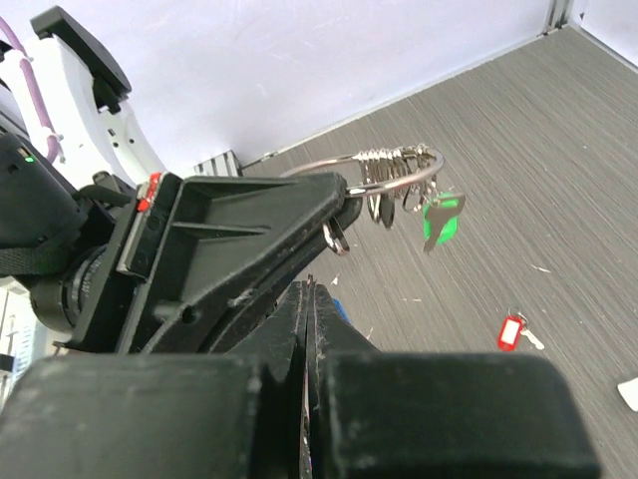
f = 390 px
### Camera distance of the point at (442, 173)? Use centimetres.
66.6 centimetres.

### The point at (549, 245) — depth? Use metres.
Depth: 0.552 metres.

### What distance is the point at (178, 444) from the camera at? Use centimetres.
I'd estimate 3.0 centimetres.

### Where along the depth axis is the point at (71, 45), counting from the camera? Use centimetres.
Around 37.5 centimetres.

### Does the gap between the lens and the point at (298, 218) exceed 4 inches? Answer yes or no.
yes

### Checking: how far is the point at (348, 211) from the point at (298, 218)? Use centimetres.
About 2.1 centimetres, straight-line.

